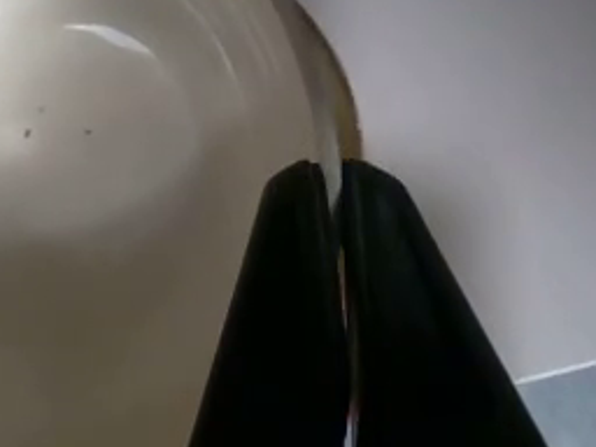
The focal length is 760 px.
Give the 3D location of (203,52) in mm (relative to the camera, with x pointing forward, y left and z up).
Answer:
(166, 21, 38)

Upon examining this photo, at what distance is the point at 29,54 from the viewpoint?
180 mm

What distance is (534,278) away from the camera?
178 mm

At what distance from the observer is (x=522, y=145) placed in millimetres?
184

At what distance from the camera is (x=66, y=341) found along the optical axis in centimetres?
18.1

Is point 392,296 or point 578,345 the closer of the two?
point 392,296

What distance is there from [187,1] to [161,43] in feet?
0.051

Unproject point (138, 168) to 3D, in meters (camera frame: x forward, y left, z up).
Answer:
(0.182, 0.038, 0.013)

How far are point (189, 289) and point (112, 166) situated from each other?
0.037 metres

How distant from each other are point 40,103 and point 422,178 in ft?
0.313

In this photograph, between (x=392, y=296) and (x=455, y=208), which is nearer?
(x=392, y=296)

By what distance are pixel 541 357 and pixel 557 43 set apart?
75mm

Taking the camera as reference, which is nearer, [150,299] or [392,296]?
[392,296]

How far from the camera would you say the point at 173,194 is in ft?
0.589

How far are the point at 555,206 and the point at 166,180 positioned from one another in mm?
91

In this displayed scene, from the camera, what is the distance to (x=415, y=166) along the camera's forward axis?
0.192m

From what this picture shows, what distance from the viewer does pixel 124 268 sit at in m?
0.183

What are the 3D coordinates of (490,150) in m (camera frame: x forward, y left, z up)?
(0.186, -0.046, 0.018)

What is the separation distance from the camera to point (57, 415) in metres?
0.173

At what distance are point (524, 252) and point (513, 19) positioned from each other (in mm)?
59

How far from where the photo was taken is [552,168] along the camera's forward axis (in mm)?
181
